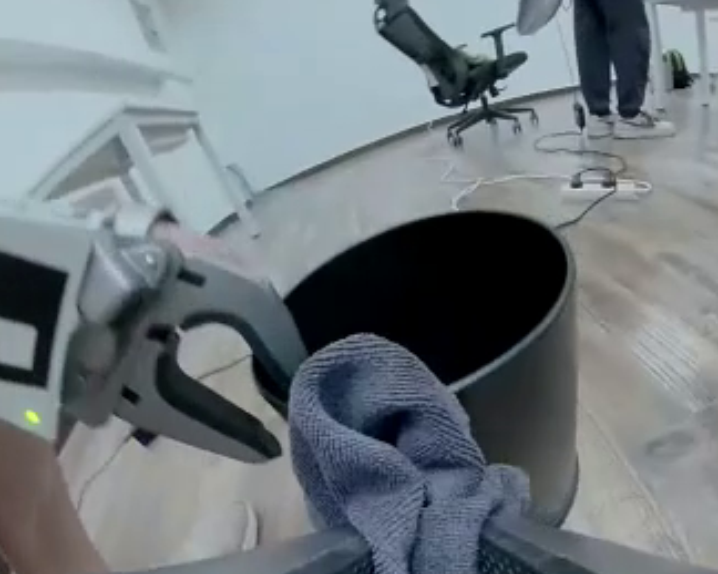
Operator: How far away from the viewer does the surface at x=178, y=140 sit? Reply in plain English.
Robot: The camera depth at the surface at x=178, y=140 is 166.6 cm.
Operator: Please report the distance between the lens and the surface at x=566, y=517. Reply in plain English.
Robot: The image puts the surface at x=566, y=517 at a depth of 22.3 cm.
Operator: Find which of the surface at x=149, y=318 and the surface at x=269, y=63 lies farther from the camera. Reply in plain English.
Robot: As for the surface at x=149, y=318 and the surface at x=269, y=63, the farther away is the surface at x=269, y=63.
